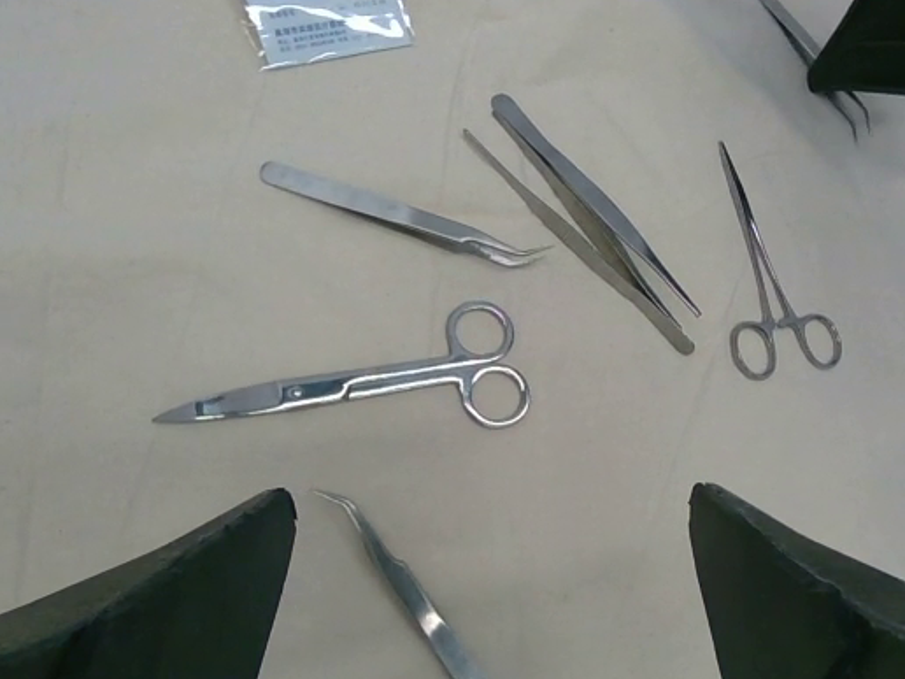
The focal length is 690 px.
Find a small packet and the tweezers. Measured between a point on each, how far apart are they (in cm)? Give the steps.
Small packet: pixel (314, 11), depth: about 28.3 cm
Tweezers: pixel (435, 230), depth: about 27.6 cm
Gap in the image plane: about 10.7 cm
Depth gap = 28.3 - 27.6 = 0.7 cm
Distance = sqrt(gap in the image plane^2 + depth gap^2) = sqrt(10.7^2 + 0.7^2) = 10.7 cm
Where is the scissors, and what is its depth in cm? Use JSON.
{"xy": [462, 367], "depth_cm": 27.1}
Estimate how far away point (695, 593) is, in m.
0.279
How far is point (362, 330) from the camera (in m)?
0.261
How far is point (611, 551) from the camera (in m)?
0.271
